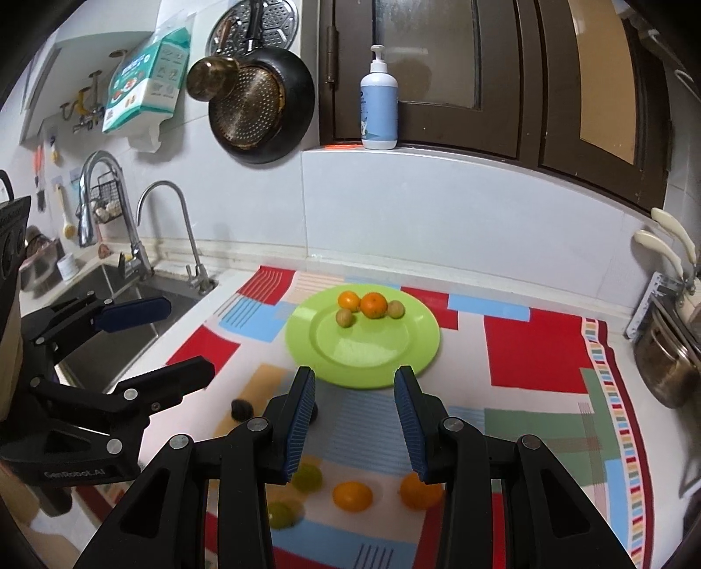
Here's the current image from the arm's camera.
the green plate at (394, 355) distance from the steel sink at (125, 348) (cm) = 48.5
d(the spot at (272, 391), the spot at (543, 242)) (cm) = 46.7
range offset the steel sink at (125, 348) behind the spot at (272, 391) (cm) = 6.0
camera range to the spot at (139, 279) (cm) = 58.0
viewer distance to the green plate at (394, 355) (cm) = 35.4
